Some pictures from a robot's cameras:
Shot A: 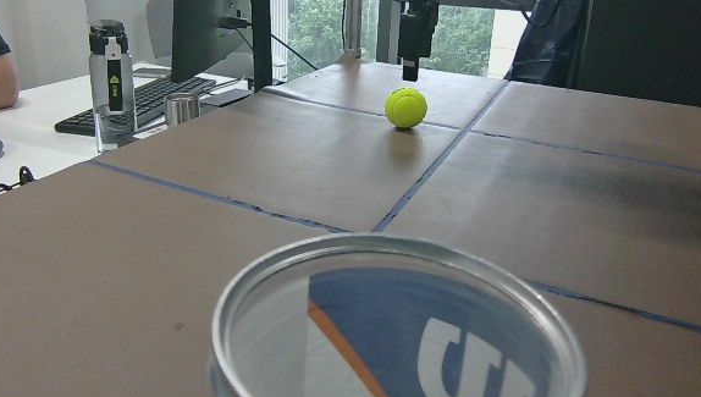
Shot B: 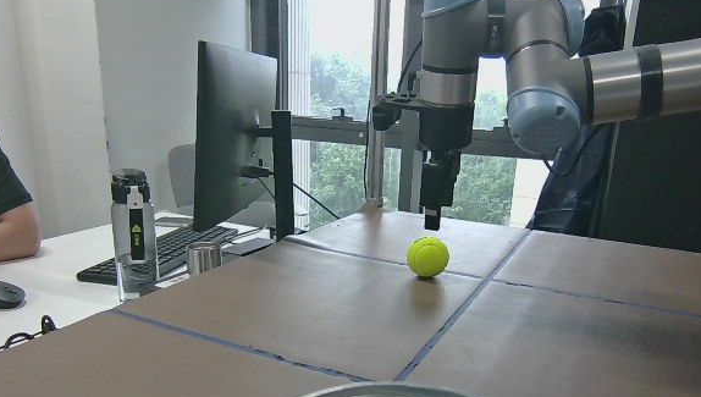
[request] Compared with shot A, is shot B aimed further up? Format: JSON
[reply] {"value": "yes"}
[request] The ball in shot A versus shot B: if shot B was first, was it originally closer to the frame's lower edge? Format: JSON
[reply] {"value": "yes"}
